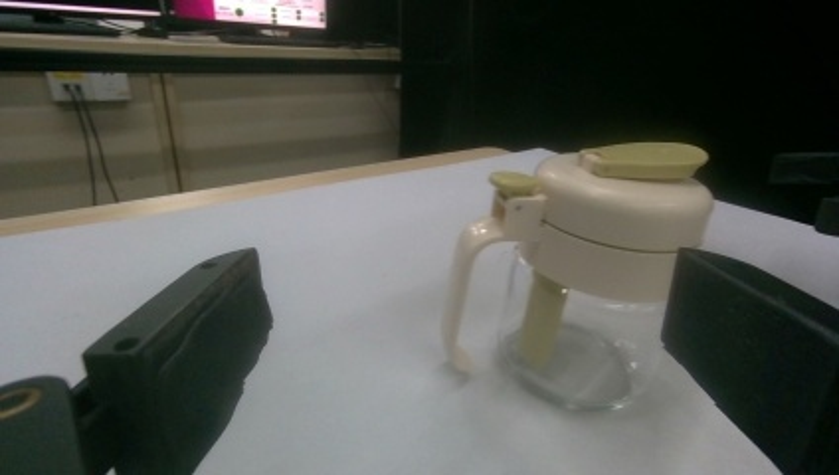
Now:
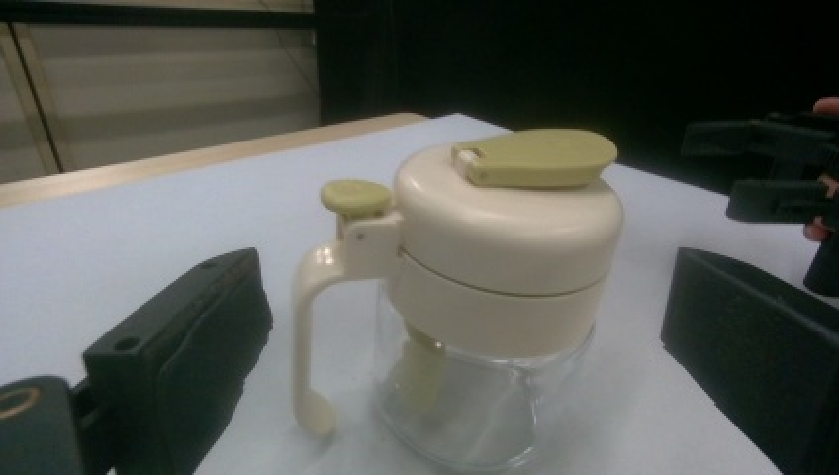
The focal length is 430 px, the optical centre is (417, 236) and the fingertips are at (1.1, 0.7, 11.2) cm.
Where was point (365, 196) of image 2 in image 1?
[520, 181]
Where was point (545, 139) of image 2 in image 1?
[650, 148]
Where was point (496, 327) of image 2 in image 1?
[614, 274]
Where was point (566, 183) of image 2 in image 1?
[668, 176]
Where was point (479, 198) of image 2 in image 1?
[603, 183]
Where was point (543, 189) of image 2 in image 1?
[649, 180]
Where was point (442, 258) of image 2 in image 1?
[576, 223]
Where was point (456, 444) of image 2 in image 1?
[570, 385]
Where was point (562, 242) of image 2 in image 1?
[667, 213]
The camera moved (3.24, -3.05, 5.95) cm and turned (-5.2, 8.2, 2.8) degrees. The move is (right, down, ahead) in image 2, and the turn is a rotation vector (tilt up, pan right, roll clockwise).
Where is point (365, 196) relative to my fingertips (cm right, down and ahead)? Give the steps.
Same point in image 1: (520, 181)
Lens distortion: small
Corrected for the turn = (520, 181) rotated by (5.2, -8.2, -2.8) degrees = (454, 139)
Parallax in x = 454 − 365 = 89 px
Pixels from centre = 454 − 417 = 37 px
Depth = (focal length × move right − pixels from centre × move ahead) / parallax = (430 × 3.24 − 37 × 5.95) / 89 = (1393.2 − 220.15) / 89 = 1173.05 / 89 = 13.2 cm
Right of the camera = (x − centre x) × depth / focal length = (365 − 417) × 13.2 / 430 = -1.6 cm
Down from the camera = (y − centre y) × depth / focal length = (196 − 236) × 13.2 / 430 = -1.2 cm
Offset = (right, down, depth) − fingertips = (-1.6, -1.2, 13.2) − (1.1, 0.7, 11.2) = (-2.7, -1.9, 2.0) cm
Would closing now pinch that exact spot? no
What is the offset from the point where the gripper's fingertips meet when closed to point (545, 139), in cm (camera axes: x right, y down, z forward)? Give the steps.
Same point in image 1: (650, 148)
Lens distortion: small
Corrected for the turn = (650, 148) rotated by (5.2, -8.2, -2.8) degrees = (575, 104)
Parallax in y = 104 − 139 = -35 px
Pixels from centre = 104 − 236 = -132 px
Depth = (focal length × move down − pixels from centre × move ahead) / parallax = (430 × (-3.05) − (-132) × 5.95) / (-35) = (-1311.5 − (-785.4)) / (-35) = -526.1 / (-35) = 15.0 cm
Right of the camera = (x − centre x) × depth / focal length = (545 − 417) × 15.0 / 430 = 4.5 cm
Down from the camera = (y − centre y) × depth / focal length = (139 − 236) × 15.0 / 430 = -3.4 cm
Offset = (right, down, depth) − fingertips = (4.5, -3.4, 15.0) − (1.1, 0.7, 11.2) = (3.4, -4.1, 3.8) cm
Would closing now pinch that exact spot? no
